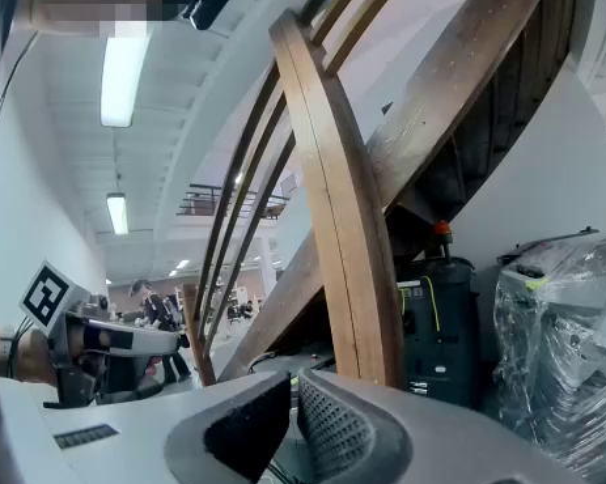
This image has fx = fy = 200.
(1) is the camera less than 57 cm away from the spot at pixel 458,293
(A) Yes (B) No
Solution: (B)
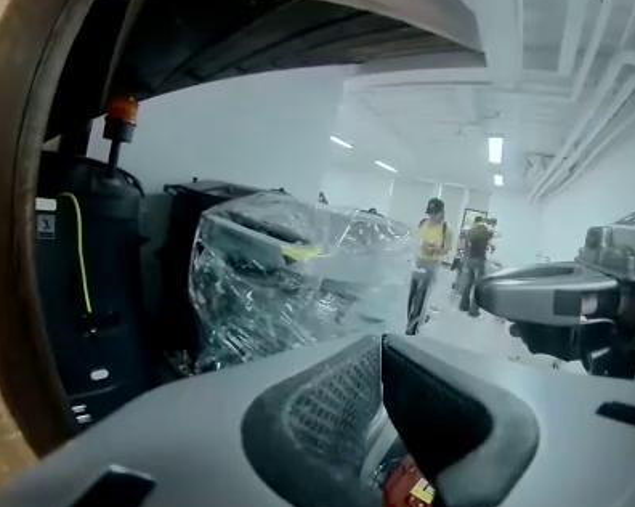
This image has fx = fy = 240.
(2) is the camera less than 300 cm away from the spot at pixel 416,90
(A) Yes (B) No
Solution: (A)
